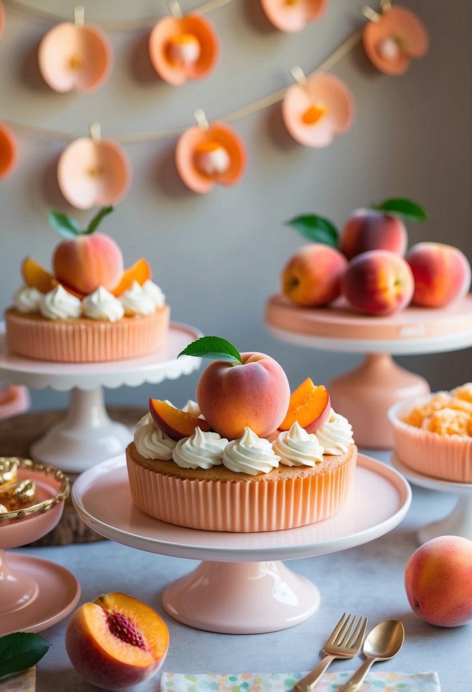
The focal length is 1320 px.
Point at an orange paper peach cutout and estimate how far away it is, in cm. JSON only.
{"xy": [317, 110], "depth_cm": 159.2}
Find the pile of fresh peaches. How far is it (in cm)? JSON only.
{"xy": [373, 263], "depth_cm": 136.2}
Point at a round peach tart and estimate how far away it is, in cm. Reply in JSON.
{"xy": [242, 456], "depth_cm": 102.7}
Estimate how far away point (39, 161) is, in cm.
155.1
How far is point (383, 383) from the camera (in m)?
1.454
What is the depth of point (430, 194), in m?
1.676
